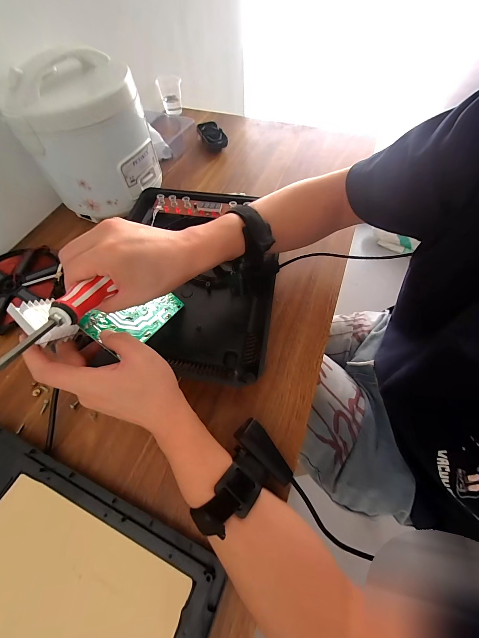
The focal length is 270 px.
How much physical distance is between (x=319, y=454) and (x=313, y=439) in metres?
0.032

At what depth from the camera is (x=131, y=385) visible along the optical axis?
0.243 m

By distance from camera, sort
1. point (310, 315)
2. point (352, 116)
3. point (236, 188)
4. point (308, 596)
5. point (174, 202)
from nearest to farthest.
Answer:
point (308, 596) < point (310, 315) < point (174, 202) < point (236, 188) < point (352, 116)

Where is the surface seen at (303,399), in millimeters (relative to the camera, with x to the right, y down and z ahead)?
(85, 105, 355)

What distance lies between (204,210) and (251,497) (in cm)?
42.5

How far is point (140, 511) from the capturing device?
11.70 inches

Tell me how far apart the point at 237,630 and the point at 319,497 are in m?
0.319

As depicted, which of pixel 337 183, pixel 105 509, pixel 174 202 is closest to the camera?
pixel 105 509

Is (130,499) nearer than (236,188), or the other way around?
(130,499)

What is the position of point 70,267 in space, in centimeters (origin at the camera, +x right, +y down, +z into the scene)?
(-15.6, -4.8, 24.4)

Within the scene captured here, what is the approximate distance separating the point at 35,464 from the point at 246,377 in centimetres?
26.3

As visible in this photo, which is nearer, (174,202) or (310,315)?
(310,315)

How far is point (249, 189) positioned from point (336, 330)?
1.152 feet

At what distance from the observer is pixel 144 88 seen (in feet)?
2.394

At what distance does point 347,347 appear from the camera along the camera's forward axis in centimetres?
51.6

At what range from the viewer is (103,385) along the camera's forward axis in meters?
0.241

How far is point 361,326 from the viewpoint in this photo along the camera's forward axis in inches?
20.54

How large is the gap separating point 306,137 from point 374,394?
656 mm

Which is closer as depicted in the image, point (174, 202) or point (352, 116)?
point (174, 202)

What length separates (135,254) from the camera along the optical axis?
0.242 meters

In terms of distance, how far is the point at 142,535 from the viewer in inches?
11.16

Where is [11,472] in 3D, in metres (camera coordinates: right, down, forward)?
(-0.259, 0.174, 0.307)

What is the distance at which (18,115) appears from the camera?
14.37 inches
